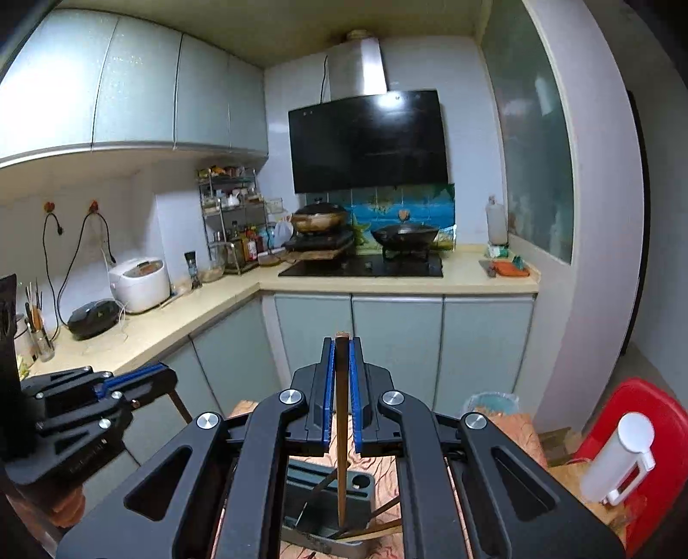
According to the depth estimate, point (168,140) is 32 inches from the camera.
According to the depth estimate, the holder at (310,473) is 9 inches from the camera.
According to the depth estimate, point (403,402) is 3 inches from the camera.
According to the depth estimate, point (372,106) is 46 inches from the camera.
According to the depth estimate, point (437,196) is 53 inches from the camera.
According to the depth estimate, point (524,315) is 34 inches from the camera.
